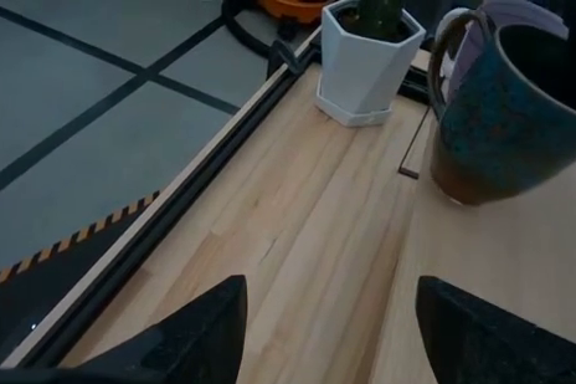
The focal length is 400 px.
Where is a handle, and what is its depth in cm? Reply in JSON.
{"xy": [442, 42], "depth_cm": 31.7}
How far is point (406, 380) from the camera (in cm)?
24.6
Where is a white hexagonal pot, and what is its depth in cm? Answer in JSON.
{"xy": [365, 62], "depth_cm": 53.5}
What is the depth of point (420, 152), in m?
0.61
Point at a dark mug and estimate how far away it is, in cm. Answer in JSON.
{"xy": [530, 113], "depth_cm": 23.9}
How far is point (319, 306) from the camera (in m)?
0.43
